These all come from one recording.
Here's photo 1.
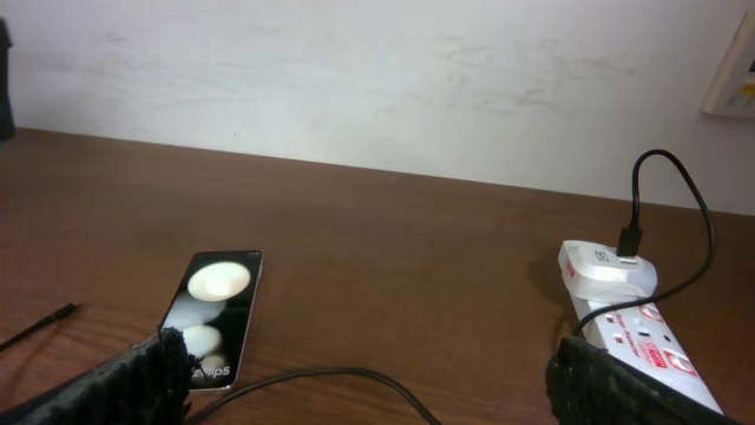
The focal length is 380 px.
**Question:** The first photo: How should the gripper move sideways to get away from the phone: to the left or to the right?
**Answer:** right

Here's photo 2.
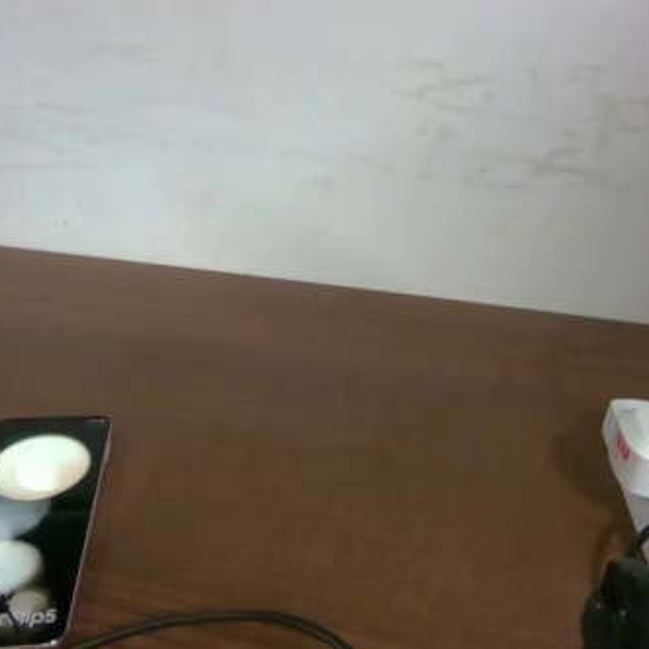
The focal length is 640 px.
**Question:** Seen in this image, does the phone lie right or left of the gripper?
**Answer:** left

